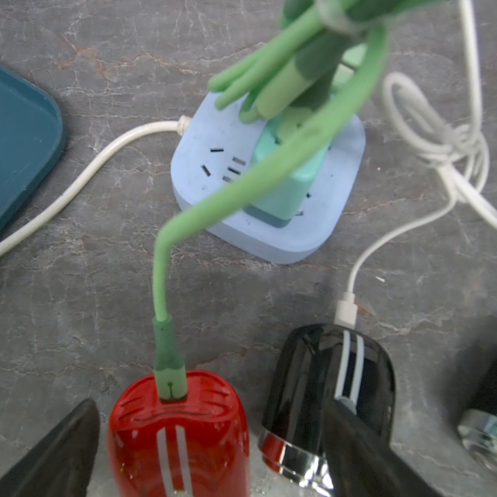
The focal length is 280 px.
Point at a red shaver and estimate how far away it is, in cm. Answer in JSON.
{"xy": [177, 446], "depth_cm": 9.6}
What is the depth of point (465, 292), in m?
0.168
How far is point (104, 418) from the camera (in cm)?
14.8
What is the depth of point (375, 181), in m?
0.187
